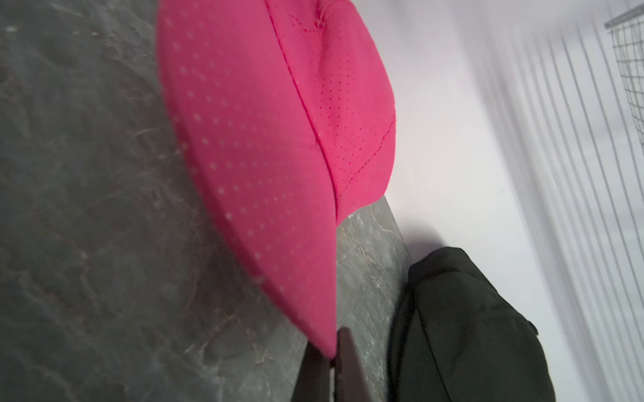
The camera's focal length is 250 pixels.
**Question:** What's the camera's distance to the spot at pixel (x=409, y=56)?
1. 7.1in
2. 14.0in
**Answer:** 2.

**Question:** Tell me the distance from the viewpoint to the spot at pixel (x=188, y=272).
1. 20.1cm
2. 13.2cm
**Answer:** 2.

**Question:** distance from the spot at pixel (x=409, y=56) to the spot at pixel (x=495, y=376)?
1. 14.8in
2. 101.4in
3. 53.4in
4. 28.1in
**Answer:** 1.

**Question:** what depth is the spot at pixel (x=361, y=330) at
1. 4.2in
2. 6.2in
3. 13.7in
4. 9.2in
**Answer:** 4.

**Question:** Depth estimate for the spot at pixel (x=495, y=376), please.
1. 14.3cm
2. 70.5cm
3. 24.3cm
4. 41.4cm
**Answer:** 3.

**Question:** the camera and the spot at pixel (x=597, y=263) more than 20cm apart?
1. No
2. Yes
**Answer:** 2.

